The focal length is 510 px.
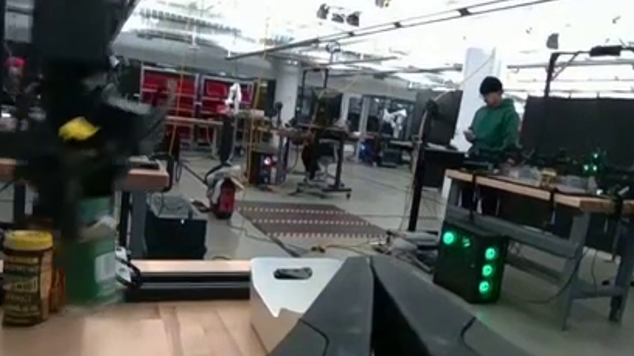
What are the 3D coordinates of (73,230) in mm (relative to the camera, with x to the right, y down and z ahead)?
(-230, 50, 472)

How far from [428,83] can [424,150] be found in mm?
1960

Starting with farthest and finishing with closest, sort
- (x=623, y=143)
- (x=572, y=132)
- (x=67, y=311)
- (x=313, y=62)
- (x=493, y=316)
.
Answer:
1. (x=313, y=62)
2. (x=572, y=132)
3. (x=623, y=143)
4. (x=493, y=316)
5. (x=67, y=311)

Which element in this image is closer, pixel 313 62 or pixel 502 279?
pixel 502 279

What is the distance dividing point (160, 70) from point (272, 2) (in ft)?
4.813

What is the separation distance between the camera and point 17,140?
1.315ft

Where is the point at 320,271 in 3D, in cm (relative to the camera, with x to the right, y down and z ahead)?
(0.6, 13.8, 74.4)

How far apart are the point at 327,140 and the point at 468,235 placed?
2750mm

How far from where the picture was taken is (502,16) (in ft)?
17.898

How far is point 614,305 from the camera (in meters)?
3.460

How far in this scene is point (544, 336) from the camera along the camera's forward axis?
3021mm

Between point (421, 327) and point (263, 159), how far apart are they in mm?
5850

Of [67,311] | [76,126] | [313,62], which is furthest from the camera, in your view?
[313,62]

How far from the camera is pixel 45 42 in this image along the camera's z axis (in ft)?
1.288

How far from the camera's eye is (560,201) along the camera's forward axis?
3.192 meters

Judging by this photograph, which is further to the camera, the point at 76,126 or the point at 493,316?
the point at 493,316

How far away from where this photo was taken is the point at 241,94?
19.021 ft

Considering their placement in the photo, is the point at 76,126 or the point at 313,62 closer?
the point at 76,126

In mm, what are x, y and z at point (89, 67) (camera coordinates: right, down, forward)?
(-200, -97, 444)

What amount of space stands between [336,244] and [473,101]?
178.4 cm

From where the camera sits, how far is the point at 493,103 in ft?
13.458

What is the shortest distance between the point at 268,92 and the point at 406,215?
7.075ft

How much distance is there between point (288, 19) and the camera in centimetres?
580.5
